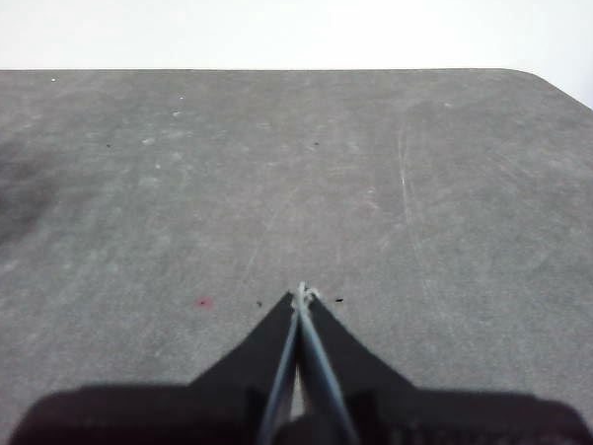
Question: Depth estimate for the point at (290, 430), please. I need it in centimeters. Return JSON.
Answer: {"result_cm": 8.5}

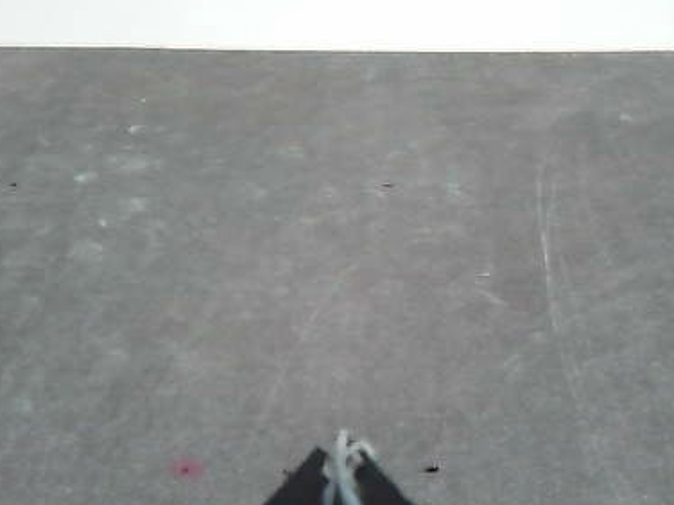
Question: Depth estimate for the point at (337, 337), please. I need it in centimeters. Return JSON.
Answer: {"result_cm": 36.2}

